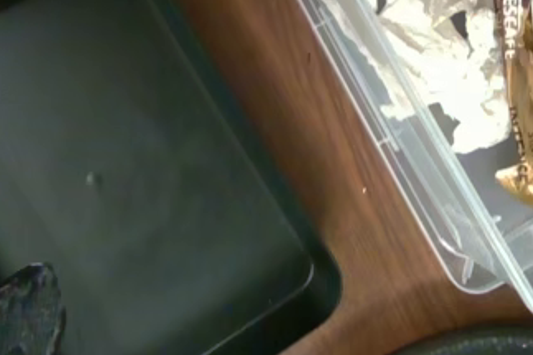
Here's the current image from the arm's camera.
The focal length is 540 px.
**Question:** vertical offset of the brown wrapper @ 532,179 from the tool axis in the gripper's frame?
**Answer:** 123 mm down.

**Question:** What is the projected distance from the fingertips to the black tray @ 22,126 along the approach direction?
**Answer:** 200 mm.

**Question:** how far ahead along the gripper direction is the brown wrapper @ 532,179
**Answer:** 214 mm.

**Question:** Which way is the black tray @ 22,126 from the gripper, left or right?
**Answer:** Left.

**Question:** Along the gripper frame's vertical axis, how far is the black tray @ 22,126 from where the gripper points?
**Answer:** 77 mm down.

